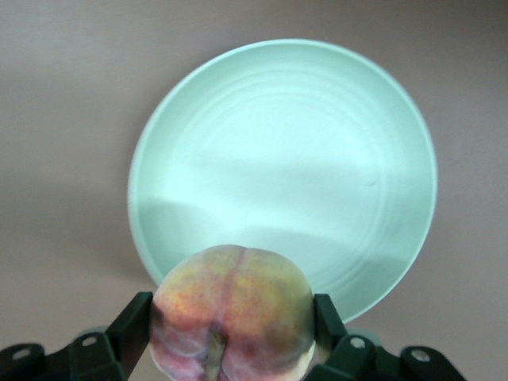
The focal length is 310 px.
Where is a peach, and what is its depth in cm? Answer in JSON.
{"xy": [232, 319], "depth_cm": 12.6}
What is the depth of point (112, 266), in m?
0.248
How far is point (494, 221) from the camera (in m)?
0.271
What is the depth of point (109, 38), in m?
0.210
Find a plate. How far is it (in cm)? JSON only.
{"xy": [288, 148], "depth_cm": 23.5}
